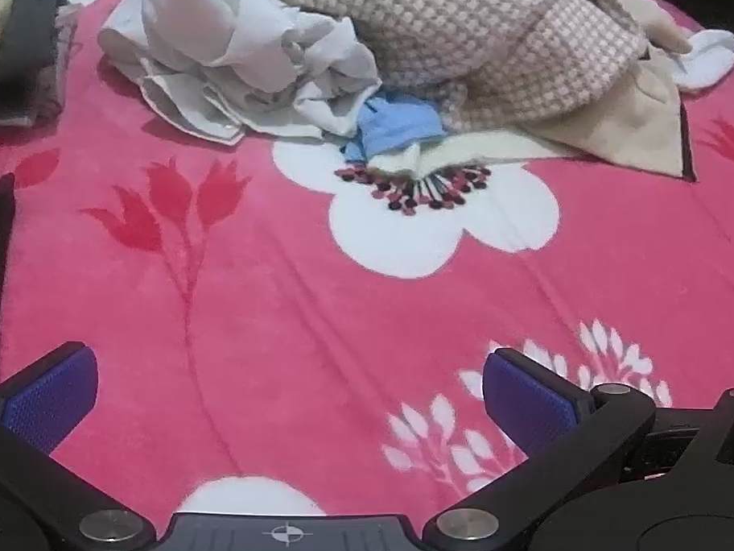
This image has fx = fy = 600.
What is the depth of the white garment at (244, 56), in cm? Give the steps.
Actual size: about 13.3 cm
Edge pixels: (192, 134), (281, 1)
Size in the image = sqrt((281 - 192)^2 + (134 - 1)^2) = 160 px
Distance = focal length * actual size / size in the image = 600 * 13.3 / 160 = 49.9 cm
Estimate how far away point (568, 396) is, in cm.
10.2
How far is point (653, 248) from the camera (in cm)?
40.0
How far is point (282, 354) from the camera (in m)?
0.339
